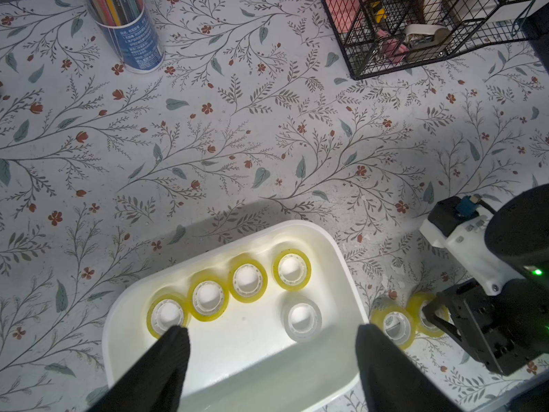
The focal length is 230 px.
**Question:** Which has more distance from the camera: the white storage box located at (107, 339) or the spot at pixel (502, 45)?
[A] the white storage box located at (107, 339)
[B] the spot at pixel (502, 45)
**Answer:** [B]

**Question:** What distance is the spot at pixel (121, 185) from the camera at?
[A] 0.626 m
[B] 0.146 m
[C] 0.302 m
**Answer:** [C]

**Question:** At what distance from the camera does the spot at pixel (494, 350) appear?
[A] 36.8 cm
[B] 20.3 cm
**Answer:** [B]

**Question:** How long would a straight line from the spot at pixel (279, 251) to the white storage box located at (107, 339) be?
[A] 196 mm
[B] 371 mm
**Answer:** [A]

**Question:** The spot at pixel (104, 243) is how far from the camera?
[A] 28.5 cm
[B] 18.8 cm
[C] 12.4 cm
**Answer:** [A]

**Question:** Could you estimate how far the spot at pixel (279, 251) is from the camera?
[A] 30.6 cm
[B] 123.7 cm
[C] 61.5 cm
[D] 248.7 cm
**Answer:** [A]

